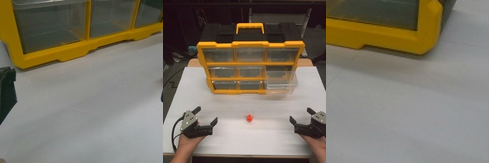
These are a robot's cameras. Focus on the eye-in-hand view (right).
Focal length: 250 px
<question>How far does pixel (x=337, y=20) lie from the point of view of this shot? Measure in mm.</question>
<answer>256mm.</answer>
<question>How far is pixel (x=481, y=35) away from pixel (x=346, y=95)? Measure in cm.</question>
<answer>17.8cm.</answer>
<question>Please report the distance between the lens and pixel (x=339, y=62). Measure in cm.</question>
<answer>24.4cm.</answer>
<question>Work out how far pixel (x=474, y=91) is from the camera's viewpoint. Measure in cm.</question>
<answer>22.2cm.</answer>
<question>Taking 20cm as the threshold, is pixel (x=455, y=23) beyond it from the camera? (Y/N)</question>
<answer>Y.</answer>
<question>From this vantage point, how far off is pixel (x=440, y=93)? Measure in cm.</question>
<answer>21.6cm.</answer>
